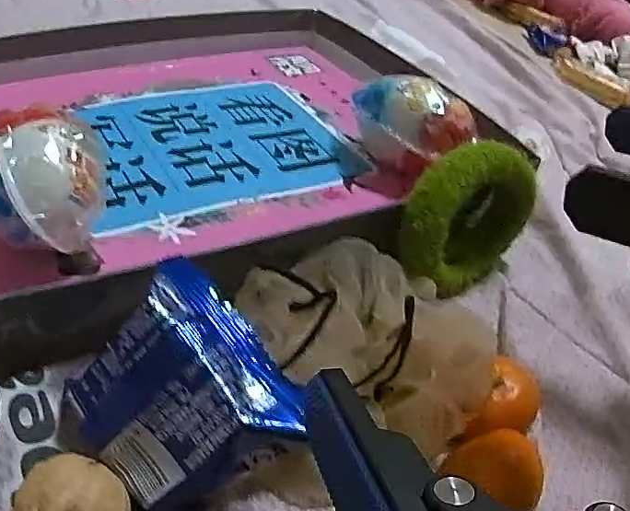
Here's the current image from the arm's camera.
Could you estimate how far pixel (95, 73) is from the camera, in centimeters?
33.7cm
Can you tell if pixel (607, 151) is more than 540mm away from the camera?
nope
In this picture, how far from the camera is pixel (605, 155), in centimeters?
41.8cm
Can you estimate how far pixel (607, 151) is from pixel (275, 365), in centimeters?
39.0cm
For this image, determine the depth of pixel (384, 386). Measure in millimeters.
170mm
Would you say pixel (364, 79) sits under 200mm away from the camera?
nope
